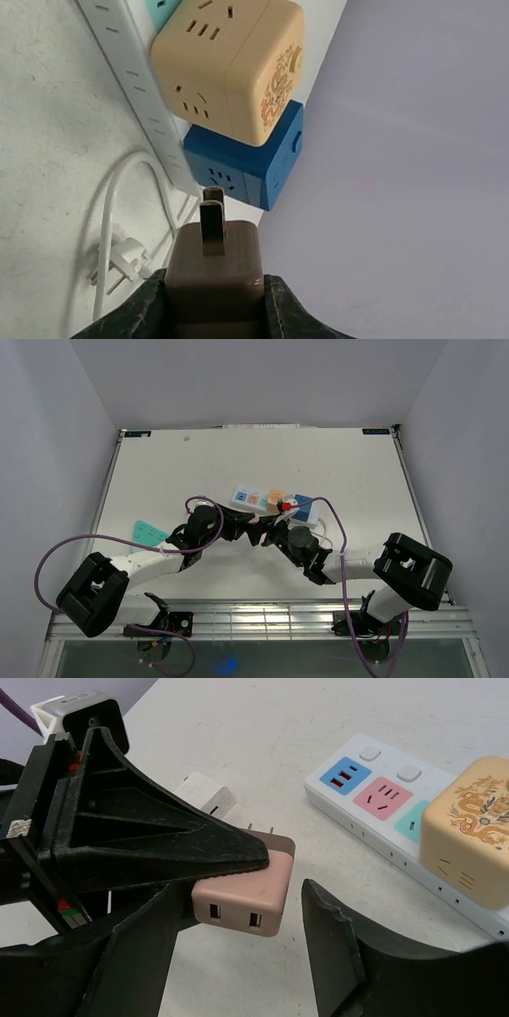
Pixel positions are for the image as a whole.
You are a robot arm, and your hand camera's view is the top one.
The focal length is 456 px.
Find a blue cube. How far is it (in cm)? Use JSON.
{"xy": [246, 163], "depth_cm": 27.8}
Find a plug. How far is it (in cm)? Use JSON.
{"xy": [214, 280], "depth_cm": 11.9}
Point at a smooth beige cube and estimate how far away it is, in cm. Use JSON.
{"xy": [230, 60], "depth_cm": 20.3}
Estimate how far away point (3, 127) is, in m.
0.192
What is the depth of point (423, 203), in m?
0.712
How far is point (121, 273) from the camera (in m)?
0.297
